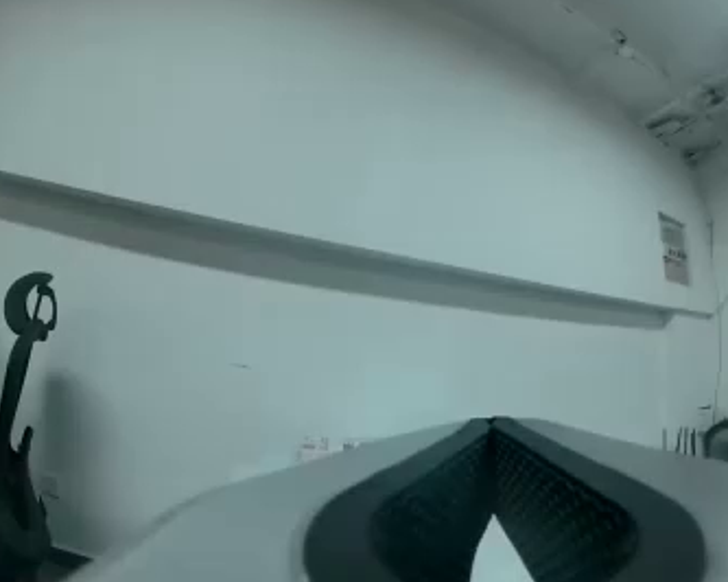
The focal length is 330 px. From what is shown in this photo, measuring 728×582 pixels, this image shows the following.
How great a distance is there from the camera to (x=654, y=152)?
1.81 metres

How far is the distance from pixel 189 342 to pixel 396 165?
110.6 centimetres

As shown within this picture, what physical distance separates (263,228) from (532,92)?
1699 mm

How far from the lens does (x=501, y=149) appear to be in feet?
4.94

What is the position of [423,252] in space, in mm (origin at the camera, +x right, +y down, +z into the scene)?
(241, -160, 1360)

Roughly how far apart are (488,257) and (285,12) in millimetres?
1590

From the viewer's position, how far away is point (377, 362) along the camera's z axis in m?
1.41

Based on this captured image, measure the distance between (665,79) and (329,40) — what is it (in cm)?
221.1

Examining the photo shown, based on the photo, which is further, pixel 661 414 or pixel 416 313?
pixel 661 414

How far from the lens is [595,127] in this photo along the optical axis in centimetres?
168.6

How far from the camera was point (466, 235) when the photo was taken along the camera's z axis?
1.40m

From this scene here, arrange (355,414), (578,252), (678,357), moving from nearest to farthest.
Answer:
(355,414) < (578,252) < (678,357)

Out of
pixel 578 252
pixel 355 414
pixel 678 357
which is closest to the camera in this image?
pixel 355 414

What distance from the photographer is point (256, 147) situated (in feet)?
4.26

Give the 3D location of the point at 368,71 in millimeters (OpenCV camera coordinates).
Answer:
(-36, -1046, 1426)

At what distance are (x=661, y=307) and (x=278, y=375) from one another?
2302 millimetres

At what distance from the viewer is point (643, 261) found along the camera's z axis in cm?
160.4

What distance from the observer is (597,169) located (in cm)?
163.3

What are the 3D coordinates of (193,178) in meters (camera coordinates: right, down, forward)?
(-0.670, -0.409, 1.244)

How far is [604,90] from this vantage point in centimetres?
169.7

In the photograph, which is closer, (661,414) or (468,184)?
(468,184)

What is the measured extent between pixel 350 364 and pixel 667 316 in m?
2.25

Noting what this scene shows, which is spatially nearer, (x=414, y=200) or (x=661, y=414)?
(x=414, y=200)
